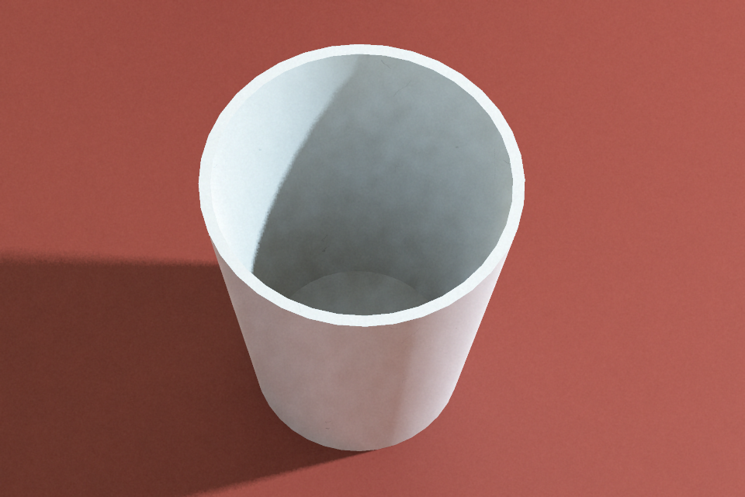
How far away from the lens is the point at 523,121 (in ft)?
2.808

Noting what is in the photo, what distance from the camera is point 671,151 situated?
852 millimetres

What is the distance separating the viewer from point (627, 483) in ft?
2.624

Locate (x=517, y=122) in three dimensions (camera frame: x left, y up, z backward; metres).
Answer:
(-0.043, 0.037, -0.856)

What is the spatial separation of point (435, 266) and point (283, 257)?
42mm

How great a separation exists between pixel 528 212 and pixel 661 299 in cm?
4.7

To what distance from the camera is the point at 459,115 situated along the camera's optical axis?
75.3 centimetres

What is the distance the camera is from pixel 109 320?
0.822m

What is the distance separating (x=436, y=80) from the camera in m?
0.749

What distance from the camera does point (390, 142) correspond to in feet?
2.549

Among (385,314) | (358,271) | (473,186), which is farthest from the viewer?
(358,271)

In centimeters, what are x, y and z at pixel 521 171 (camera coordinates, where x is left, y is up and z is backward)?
(-3.8, 2.0, -73.3)

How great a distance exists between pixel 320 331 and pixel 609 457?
4.80 inches

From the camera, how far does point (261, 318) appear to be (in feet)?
2.399

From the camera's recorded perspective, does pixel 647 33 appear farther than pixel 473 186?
Yes

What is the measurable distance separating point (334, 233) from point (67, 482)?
0.101m

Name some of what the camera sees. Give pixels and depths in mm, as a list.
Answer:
- cup [360,233]: 811 mm

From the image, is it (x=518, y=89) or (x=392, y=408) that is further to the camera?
(x=518, y=89)
